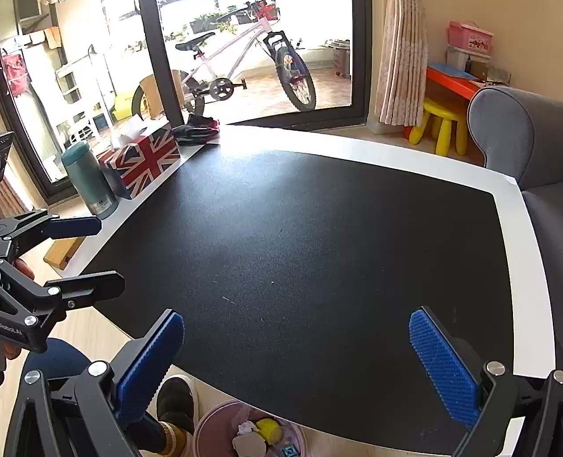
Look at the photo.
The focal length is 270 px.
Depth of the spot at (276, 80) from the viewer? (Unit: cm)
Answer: About 162.7 centimetres
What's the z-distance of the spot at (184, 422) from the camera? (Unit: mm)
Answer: About 500 millimetres
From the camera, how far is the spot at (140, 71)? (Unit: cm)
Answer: About 229.5 centimetres
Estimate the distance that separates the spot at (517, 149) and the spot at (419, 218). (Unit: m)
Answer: About 0.339 metres
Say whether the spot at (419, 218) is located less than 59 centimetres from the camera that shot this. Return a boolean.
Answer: True
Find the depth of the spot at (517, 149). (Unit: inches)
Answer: About 15.9 inches
